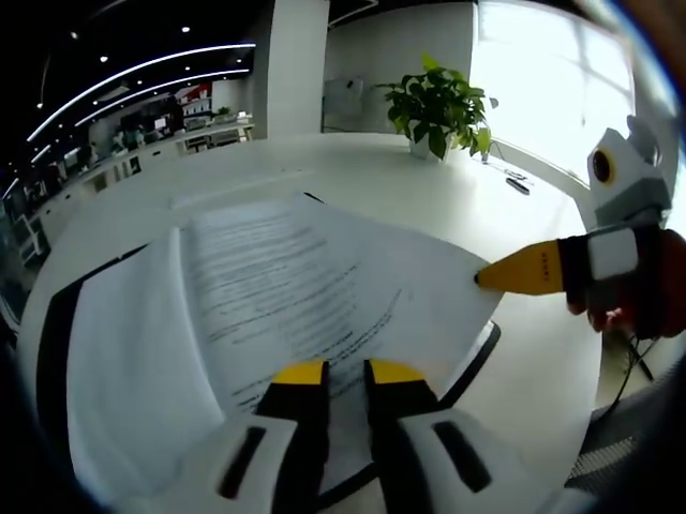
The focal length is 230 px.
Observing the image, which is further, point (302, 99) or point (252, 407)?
point (302, 99)

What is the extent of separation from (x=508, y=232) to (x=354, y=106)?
10.270 feet

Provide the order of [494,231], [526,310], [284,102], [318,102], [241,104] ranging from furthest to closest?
[241,104], [318,102], [284,102], [494,231], [526,310]

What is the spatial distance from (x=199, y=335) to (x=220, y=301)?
0.107ft

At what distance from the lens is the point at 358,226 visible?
25.7 centimetres

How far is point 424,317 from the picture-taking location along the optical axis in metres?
0.146

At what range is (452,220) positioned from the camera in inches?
12.15

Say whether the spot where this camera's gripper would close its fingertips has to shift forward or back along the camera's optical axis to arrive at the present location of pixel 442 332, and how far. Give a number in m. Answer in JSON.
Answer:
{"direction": "forward", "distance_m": 0.019}

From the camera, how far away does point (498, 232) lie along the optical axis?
29.4cm

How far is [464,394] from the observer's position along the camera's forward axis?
0.112 m

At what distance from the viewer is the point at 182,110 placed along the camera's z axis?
2.635 metres

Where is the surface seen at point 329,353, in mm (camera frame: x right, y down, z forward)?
(-10, 58, 127)

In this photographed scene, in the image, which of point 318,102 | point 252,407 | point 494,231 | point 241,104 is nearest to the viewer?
point 252,407

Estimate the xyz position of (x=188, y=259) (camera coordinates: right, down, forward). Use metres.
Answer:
(-0.154, 0.003, 0.181)

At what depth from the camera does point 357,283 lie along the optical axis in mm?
179

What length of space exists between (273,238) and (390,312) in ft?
0.452

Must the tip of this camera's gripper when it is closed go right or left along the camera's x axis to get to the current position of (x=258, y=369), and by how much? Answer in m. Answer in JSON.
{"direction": "left", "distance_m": 0.054}

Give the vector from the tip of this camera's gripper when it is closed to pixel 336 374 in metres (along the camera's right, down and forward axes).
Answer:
(-0.009, 0.009, 0.001)

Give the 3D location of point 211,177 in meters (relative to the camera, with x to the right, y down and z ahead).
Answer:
(-0.302, -0.180, 0.421)

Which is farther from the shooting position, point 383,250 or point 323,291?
point 383,250

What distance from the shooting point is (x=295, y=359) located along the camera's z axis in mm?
122

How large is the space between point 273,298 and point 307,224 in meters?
0.115

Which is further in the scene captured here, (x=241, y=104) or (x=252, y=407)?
(x=241, y=104)

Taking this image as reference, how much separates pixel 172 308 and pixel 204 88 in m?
7.059

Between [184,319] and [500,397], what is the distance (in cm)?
23.3

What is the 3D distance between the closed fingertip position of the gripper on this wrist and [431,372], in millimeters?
50

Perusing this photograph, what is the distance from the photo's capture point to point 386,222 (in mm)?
279
